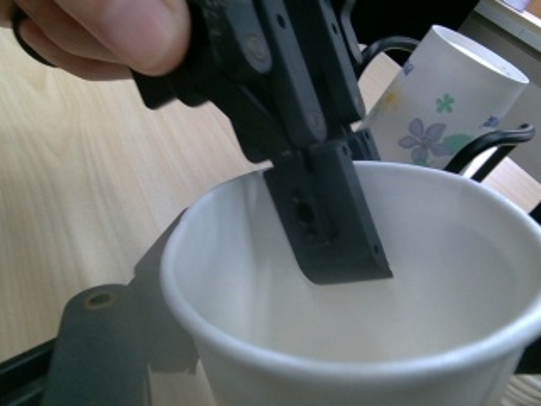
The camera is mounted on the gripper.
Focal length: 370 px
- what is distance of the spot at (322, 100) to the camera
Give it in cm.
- About 12.0 cm.
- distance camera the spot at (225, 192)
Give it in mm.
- That's 88 mm.
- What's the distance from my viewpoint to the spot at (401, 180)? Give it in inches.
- I'd estimate 3.6 in.
